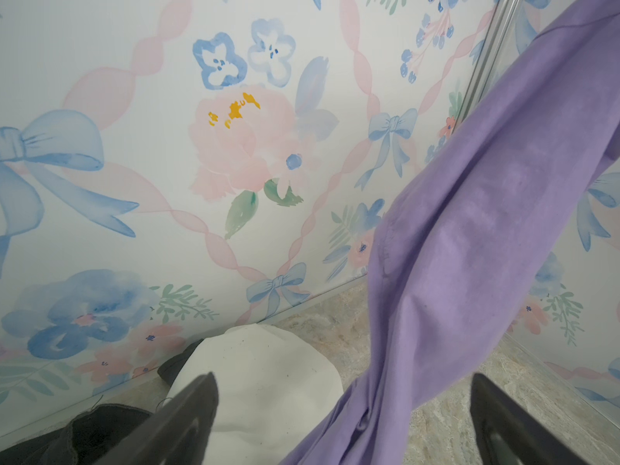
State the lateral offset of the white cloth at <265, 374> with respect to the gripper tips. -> left: 0.124 m
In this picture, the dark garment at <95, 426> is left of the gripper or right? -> left
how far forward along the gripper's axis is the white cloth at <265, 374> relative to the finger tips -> 0.233 m
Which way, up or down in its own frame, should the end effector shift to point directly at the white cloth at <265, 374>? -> down
